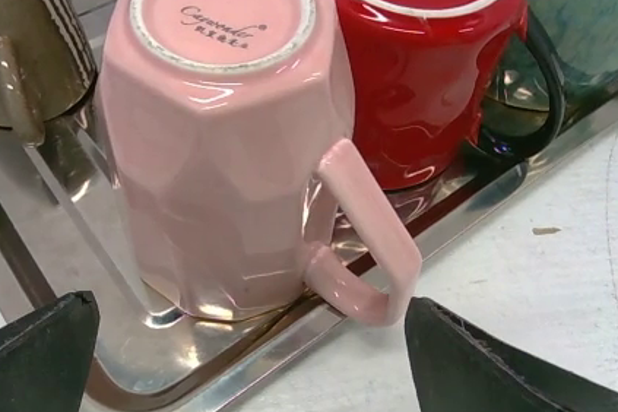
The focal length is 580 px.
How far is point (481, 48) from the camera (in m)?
0.196
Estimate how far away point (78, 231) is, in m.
0.239
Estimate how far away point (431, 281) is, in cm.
23.4
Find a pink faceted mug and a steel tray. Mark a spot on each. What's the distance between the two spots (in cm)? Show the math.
Pink faceted mug: pixel (227, 92), depth ~ 13.4 cm
Steel tray: pixel (31, 212), depth ~ 24.2 cm
Difference across the image ~ 9.3 cm
Depth difference = 24.2 - 13.4 = 10.8 cm
Total distance = sqrt(difference across the image**2 + depth difference**2) = sqrt(9.3**2 + 10.8**2) = 14.3 cm
